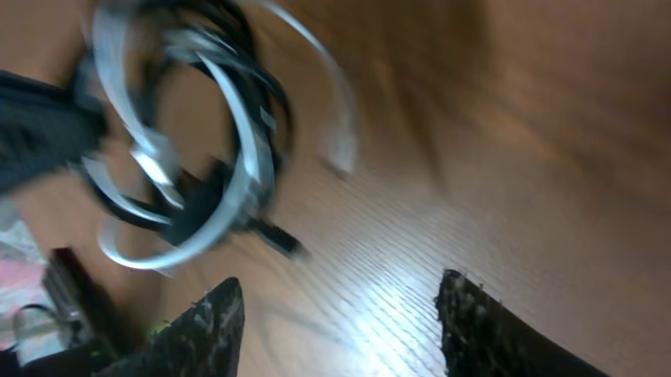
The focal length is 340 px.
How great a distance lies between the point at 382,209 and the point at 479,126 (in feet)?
0.28

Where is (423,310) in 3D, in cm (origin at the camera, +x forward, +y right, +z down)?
(23.0, 6.1, 8.4)

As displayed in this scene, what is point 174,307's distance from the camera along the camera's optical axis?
37.0cm

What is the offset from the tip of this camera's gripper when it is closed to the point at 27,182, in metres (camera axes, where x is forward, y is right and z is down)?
(0.019, -0.103, -0.036)

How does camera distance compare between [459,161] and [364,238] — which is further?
[364,238]

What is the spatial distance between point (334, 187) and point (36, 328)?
1.529 ft

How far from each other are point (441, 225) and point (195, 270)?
25.8 cm

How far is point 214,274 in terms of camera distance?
339 millimetres

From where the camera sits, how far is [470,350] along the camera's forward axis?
8.4 centimetres

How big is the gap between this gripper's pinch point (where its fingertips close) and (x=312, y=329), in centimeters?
19.9

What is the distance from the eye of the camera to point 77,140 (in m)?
0.12

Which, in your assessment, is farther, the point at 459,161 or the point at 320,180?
the point at 320,180

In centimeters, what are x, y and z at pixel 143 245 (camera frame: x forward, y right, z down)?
(40.7, -22.8, 7.1)

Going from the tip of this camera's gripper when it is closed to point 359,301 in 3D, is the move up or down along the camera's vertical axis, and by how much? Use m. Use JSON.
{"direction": "down", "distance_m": 0.051}

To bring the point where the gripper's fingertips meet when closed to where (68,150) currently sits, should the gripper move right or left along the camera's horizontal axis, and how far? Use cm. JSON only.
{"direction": "left", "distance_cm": 9.3}

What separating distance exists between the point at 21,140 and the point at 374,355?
235mm

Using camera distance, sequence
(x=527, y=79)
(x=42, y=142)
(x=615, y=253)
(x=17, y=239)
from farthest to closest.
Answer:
1. (x=17, y=239)
2. (x=527, y=79)
3. (x=615, y=253)
4. (x=42, y=142)

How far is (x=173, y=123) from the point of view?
38.6 cm

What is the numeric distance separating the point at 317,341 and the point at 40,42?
0.72 metres

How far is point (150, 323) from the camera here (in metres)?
0.39

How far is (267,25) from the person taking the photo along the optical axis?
0.32 meters

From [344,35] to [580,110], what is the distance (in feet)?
0.57

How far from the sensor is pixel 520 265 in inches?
7.93

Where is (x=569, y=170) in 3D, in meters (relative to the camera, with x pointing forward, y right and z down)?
(0.191, 0.134, -0.010)

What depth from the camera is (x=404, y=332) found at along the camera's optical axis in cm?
23.6

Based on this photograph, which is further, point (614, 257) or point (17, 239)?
point (17, 239)

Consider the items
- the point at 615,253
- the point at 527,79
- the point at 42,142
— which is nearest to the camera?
the point at 42,142
